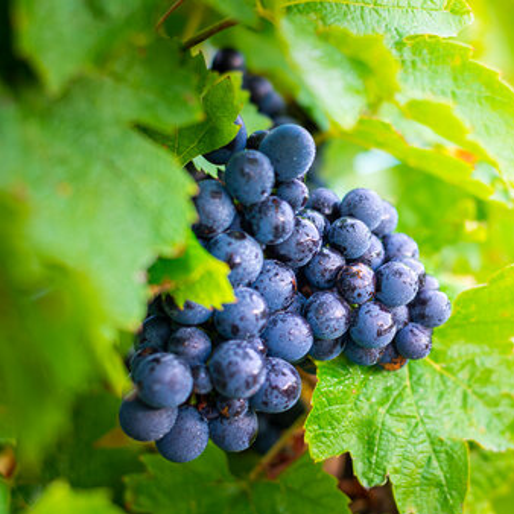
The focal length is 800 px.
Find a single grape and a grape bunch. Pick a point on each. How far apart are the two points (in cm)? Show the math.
Single grape: pixel (145, 420), depth ≈ 20.5 cm
Grape bunch: pixel (277, 301), depth ≈ 22.0 cm
Offset in the image plane ≈ 4.4 cm
Depth offset = 22.0 - 20.5 = 1.5 cm
Distance = sqrt(offset in the image plane^2 + depth offset^2) = sqrt(4.4^2 + 1.5^2) = 4.6 cm
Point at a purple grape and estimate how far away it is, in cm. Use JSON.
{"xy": [184, 437], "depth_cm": 21.4}
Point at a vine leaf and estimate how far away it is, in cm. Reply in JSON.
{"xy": [440, 400], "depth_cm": 25.7}
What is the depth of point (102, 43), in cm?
17.6
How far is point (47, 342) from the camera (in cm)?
16.4
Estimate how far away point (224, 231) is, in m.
0.215
